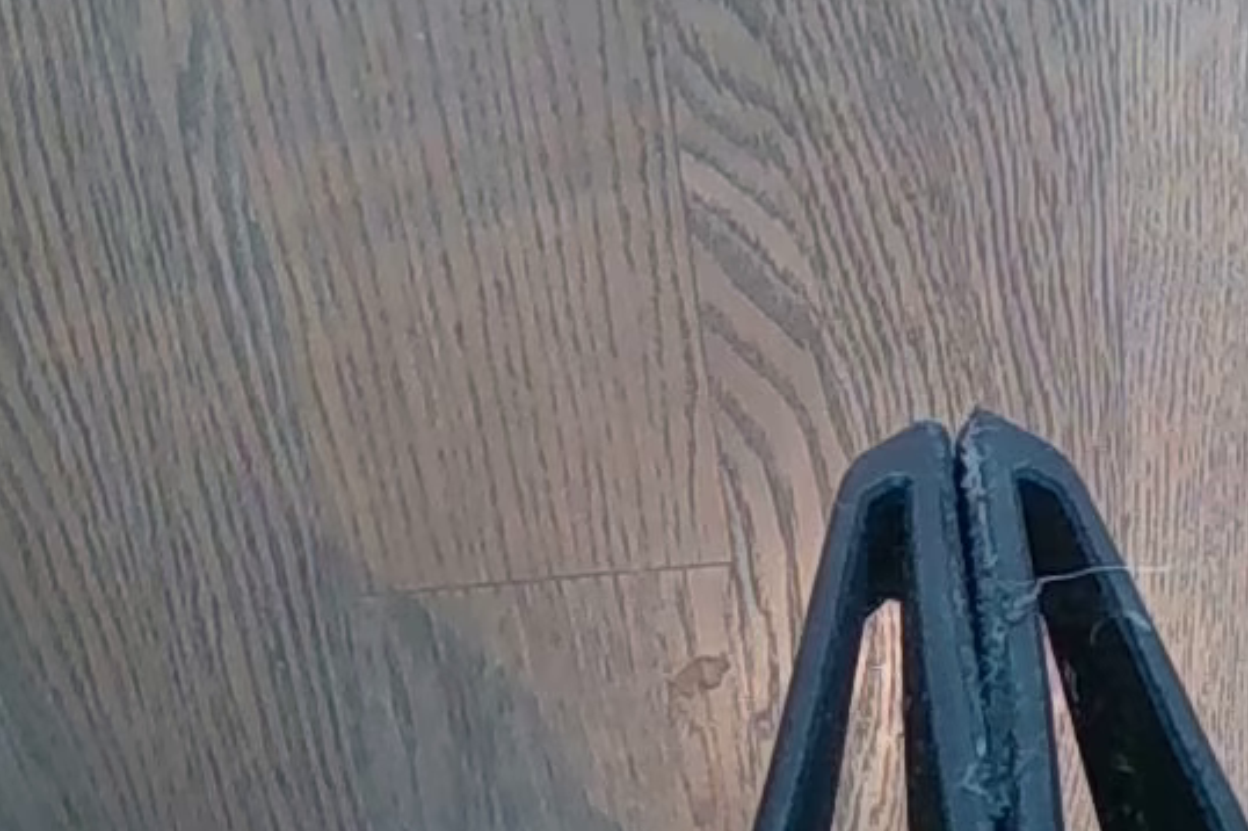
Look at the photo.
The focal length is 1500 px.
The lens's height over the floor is 0.431 meters.
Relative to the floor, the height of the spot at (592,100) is 0.000 meters.
